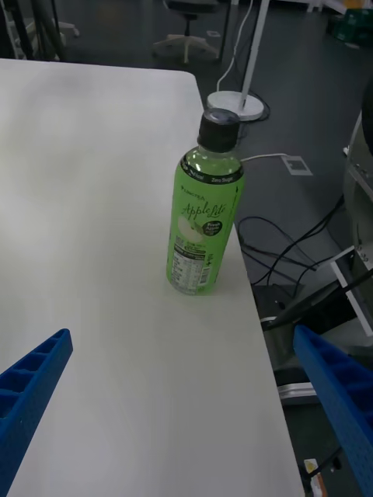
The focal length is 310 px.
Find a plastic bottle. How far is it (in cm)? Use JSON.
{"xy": [207, 187], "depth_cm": 24.9}
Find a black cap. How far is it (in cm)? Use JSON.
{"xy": [215, 130], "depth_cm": 23.0}
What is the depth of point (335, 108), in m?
2.614
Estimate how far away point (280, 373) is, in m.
0.674
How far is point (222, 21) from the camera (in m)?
4.130
